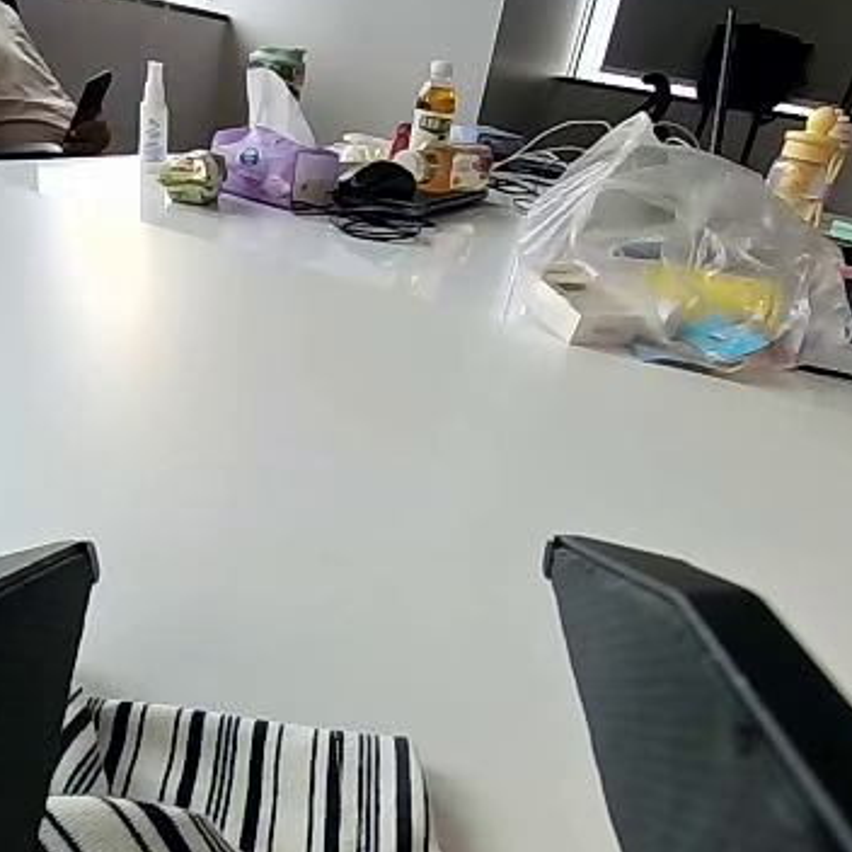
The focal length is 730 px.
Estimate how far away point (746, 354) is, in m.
0.537
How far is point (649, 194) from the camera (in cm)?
54.2
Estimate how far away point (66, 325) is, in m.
0.428
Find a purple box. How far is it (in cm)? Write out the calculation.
Position in the image: (277, 173)
Opposite edges: (213, 152), (334, 184)
Span in the image = sqrt((334 - 213)^2 + (184 - 152)^2) = 125 px
True span: about 14.4 cm
Depth = focal length * true span / span in the image = 730 * 14.4 / 125 = 84.1 cm
